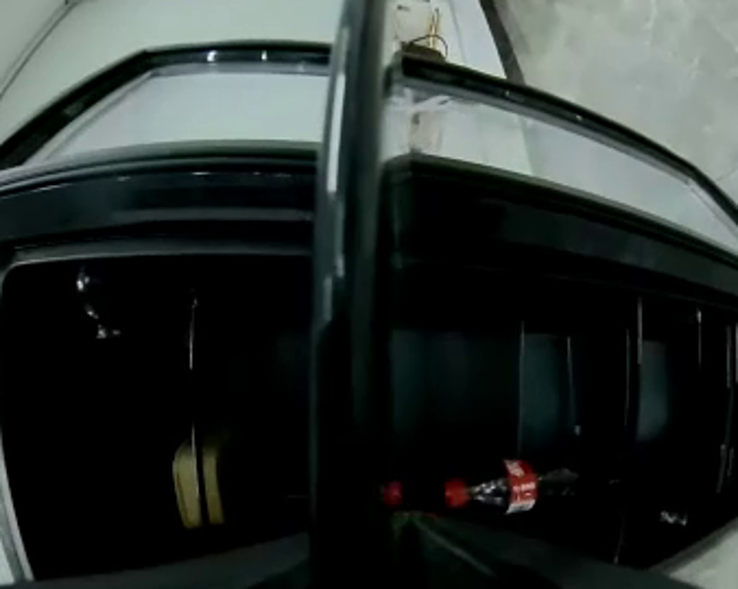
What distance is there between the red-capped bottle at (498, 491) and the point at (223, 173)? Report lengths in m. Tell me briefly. About 0.379 metres.
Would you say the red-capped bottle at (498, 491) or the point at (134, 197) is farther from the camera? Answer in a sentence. The more distant is the red-capped bottle at (498, 491).
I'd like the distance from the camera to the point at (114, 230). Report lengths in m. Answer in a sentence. It's roughly 0.202 metres from the lens.
